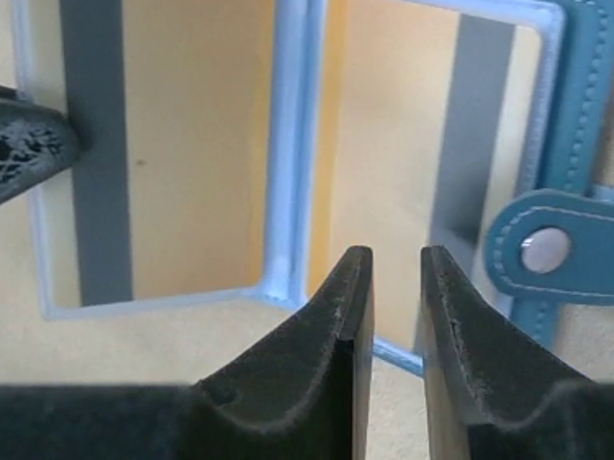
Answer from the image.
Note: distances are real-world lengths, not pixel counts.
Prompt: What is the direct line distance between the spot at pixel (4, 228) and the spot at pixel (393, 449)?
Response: They're about 7.2in apart.

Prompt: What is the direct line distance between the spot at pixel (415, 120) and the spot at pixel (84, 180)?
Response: They're about 3.1in apart.

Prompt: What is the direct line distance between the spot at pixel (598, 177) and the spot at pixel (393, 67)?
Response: They're about 2.1in apart.

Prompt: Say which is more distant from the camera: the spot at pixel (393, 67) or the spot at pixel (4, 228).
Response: The more distant is the spot at pixel (4, 228).

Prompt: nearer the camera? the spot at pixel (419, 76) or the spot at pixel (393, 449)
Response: The spot at pixel (419, 76), I think.

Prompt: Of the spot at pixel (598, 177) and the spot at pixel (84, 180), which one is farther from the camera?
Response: The spot at pixel (84, 180) is deeper.

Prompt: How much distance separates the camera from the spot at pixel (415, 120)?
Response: That's 6.4in.

